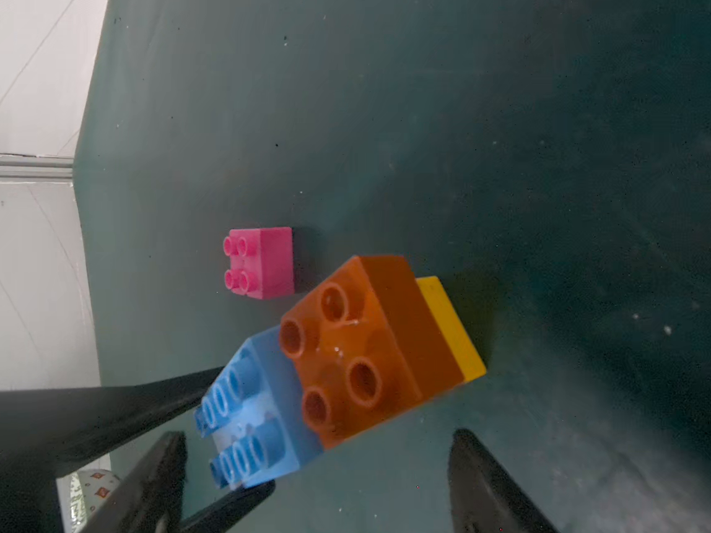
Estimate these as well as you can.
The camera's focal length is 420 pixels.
**When the yellow lego brick at (474, 364) and the orange brick at (363, 342) are slid together sideways, which edge of the orange brick at (363, 342) makes contact, right or left?**
right

**Which direction, left or right, is a sideways-moving arm going if it passes over the orange brick at (363, 342) before the yellow lego brick at (474, 364)?**
right

**In 'the orange brick at (363, 342) is ___ the camera than the pink brick at (259, 275)', which phrase, closer to or farther from, would make the sentence wrong?**
farther from

**Relative to the orange brick at (363, 342), does the pink brick at (259, 275) belong to the foreground or the background of the shot?**
the background

**In top-left-origin pixel coordinates, is the y of the pink brick at (259, 275) minus the y of the yellow lego brick at (474, 364) positive or negative?**
negative

